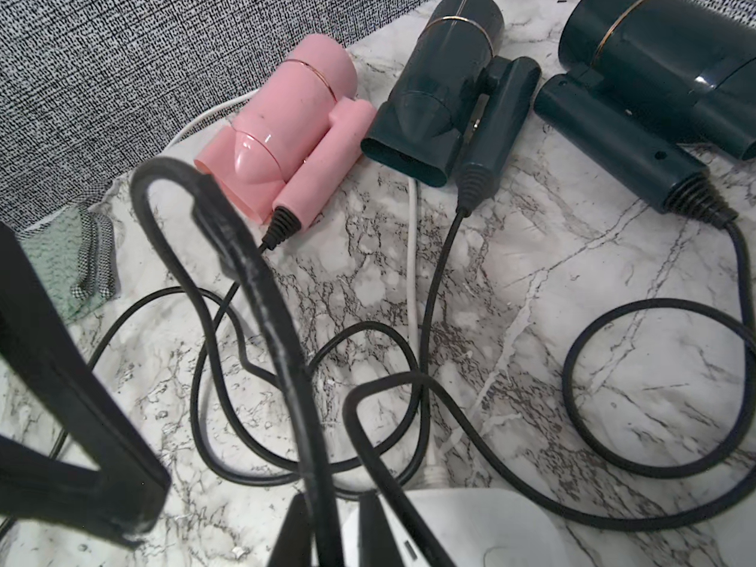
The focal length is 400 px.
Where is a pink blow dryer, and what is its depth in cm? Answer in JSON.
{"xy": [277, 160], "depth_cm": 32.9}
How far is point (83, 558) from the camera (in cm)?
24.0
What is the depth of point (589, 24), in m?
0.295
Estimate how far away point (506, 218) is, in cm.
29.0
